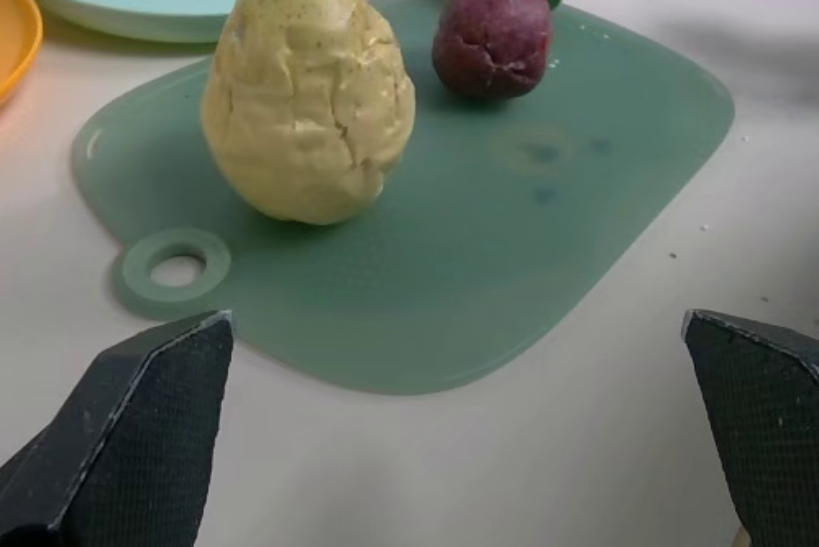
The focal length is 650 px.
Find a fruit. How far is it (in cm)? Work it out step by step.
Location: (307, 110)
Opposite edges: (220, 36), (409, 132)
Size in pixels = √((409 − 220)² + (132 − 36)²) = 212 px
Actual size ≈ 6.4 cm
Distance = focal length × actual size / size in pixels = 650 × 6.4 / 212 = 19.6 cm
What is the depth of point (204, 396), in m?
0.088
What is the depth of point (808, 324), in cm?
23.3
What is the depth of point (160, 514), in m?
0.073
